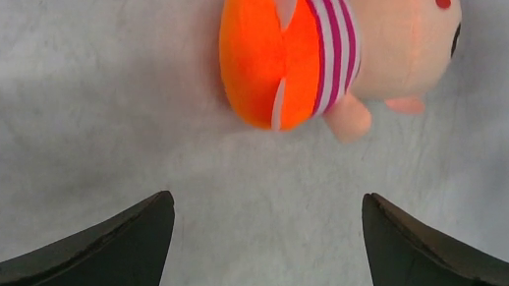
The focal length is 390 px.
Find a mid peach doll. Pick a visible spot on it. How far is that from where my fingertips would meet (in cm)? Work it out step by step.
Where the fingertips would meet: pixel (268, 200), depth ~ 14.9 cm
Mid peach doll: pixel (313, 45), depth ~ 19.6 cm
Ahead = object depth - fingertip depth = 19.6 - 14.9 = 4.7 cm
Right of the fingertips ~ 2.1 cm
Down from the fingertips ~ -7.3 cm
Distance = sqrt(ahead**2 + right**2 + down**2) = sqrt(4.7**2 + 2.1**2 + (-7.3)**2) = 8.9 cm
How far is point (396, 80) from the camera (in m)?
0.237
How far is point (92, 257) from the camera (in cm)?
8.6
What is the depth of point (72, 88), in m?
0.198
